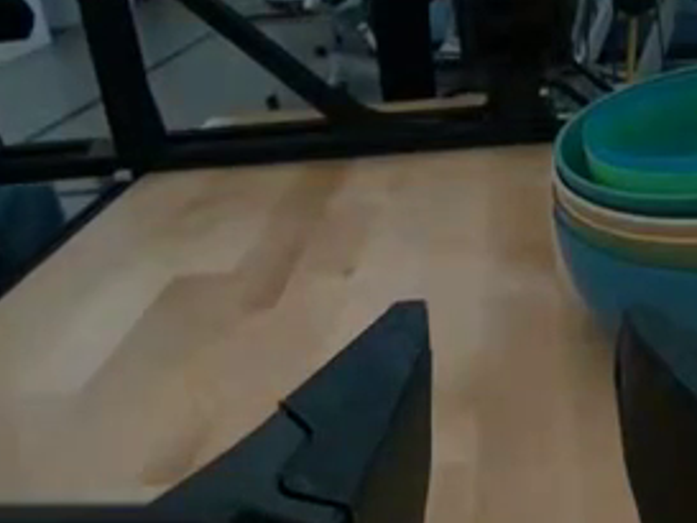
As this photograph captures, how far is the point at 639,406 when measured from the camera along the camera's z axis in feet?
0.30

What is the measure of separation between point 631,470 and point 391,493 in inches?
1.28

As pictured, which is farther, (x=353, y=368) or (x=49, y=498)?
(x=49, y=498)

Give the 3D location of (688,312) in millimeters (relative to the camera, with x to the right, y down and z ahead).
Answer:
(148, 22, 350)

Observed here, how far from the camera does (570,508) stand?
1.055 feet

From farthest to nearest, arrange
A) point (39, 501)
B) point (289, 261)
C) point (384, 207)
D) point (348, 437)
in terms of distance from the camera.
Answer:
point (384, 207)
point (289, 261)
point (39, 501)
point (348, 437)

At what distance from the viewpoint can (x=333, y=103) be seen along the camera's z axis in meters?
0.77

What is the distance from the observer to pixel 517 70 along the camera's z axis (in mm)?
722

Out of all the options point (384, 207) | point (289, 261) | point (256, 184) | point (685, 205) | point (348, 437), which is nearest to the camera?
point (348, 437)

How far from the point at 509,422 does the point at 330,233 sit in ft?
0.86

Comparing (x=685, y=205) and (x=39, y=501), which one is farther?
(x=39, y=501)

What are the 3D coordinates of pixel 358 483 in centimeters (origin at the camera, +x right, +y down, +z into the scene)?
(0.1, 1.7, 6.4)

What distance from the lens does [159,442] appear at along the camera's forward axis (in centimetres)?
40.8

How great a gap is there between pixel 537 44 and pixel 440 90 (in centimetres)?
25.5

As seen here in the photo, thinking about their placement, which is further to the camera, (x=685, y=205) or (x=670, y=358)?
(x=685, y=205)

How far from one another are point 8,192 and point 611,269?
2.219 ft

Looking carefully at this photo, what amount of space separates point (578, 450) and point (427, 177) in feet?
1.21

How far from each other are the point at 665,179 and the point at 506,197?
0.27m

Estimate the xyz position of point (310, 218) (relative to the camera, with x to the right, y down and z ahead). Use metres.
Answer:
(-0.028, -0.034, 0.644)

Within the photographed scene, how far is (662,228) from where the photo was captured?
338 millimetres

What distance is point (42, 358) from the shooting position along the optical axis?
506mm

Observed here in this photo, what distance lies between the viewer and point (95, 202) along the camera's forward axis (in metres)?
0.75

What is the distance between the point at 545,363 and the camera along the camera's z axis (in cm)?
41.3
